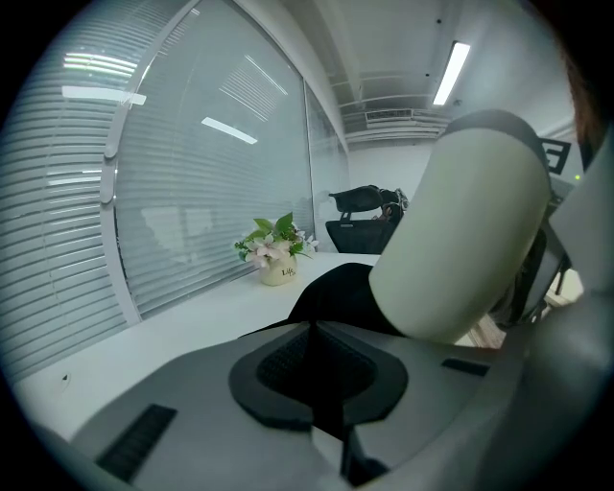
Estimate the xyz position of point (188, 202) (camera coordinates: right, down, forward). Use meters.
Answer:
(-0.344, -0.126, 0.329)

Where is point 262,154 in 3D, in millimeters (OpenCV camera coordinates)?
(-222, -433, 590)

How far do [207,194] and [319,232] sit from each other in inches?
36.99

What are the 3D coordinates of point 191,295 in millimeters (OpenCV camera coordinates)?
(-335, 138, 329)

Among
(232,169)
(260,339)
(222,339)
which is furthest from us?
(232,169)

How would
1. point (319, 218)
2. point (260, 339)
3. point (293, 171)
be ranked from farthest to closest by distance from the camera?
1. point (319, 218)
2. point (293, 171)
3. point (260, 339)

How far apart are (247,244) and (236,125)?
1.646ft

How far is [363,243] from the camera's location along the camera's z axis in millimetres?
875

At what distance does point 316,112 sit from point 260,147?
1.21 metres

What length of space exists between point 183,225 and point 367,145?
143.92 inches

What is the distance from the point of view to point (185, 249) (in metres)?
0.33

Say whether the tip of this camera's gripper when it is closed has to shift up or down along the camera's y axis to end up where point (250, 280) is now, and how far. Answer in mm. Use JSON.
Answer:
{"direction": "down", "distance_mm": 59}

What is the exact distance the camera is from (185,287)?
322 millimetres

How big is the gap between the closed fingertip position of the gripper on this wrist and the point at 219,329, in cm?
22.9

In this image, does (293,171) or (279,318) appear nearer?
(279,318)

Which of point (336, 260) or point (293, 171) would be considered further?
point (293, 171)

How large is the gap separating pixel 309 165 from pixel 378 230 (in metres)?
0.73

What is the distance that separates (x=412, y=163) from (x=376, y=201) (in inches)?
112.54

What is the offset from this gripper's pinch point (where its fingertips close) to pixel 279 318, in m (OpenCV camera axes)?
(-0.066, 0.086, 0.150)

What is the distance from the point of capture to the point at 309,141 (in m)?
1.04

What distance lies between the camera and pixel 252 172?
21.67 inches

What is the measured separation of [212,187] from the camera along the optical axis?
0.40 metres

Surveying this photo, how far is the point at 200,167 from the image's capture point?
0.35m

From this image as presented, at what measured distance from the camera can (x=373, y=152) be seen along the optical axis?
106.29 inches

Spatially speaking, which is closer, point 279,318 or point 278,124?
point 279,318

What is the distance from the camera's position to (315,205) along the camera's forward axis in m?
1.14

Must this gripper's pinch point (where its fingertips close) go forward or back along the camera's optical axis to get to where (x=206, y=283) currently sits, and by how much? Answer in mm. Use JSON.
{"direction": "forward", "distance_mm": 276}
